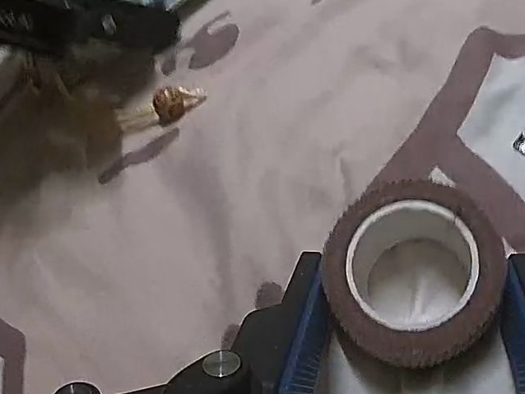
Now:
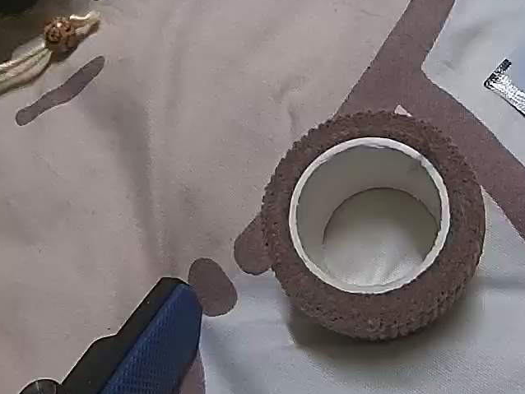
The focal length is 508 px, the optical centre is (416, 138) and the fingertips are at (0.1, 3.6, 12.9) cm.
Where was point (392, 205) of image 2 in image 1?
[428, 255]
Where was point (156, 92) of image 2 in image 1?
[226, 156]
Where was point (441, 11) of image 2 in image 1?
[475, 80]
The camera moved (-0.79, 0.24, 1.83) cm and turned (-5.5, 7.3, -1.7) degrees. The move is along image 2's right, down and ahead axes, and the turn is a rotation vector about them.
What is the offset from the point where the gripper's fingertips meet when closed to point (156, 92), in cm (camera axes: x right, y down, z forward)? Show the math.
Match in image 1: (226, 156)
Lens distortion: too large to triangulate
Estimated depth ~ 12.6 cm
Right of the camera ~ -7.1 cm
Down from the camera ~ -1.3 cm
From the fingertips = (right, down, depth) - fingertips = (-7.1, -1.3, 12.6) - (0.1, 3.6, 12.9) = (-7.2, -4.9, -0.3) cm
If I closed now, would that point be between the fingertips? no
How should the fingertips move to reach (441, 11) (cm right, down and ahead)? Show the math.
Match in image 1: (475, 80)
Lens distortion: small
Corrected for the turn = (475, 80) rotated by (5.5, -7.3, 1.7) degrees = (413, 31)
Parallax in x = 413 - 441 = -28 px
Pixels from centre = 413 - 416 = -3 px
Depth = (focal length * move right - pixels from centre * move ahead) / parallax = (508 * (-0.79) - (-3) * 1.83) / (-28) = (-401.32 - (-5.49)) / (-28) = -395.83 / (-28) = 14.1 cm
Right of the camera = (x - centre x) * depth / focal length = (441 - 416) * 14.1 / 508 = 0.7 cm
Down from the camera = (y - centre y) * depth / focal length = (11 - 138) * 14.1 / 508 = -3.5 cm
From the fingertips = (right, down, depth) - fingertips = (0.7, -3.5, 14.1) - (0.1, 3.6, 12.9) = (0.6, -7.1, 1.2) cm
If I closed now, would that point be between the fingertips? no
